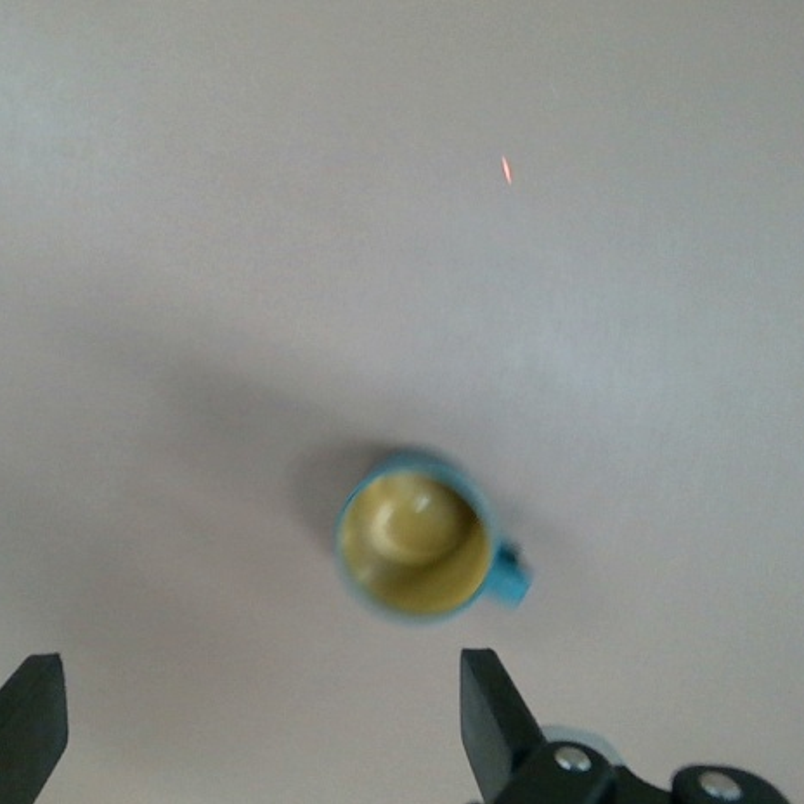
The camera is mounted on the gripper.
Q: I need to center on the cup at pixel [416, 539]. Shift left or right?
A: right
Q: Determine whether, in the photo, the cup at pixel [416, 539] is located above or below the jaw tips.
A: above
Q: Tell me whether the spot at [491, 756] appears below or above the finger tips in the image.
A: below
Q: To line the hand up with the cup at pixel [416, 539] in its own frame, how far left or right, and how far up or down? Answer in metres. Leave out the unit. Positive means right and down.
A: (0.083, 0.048)
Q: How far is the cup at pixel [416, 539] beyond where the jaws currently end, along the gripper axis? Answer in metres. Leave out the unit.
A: 0.260
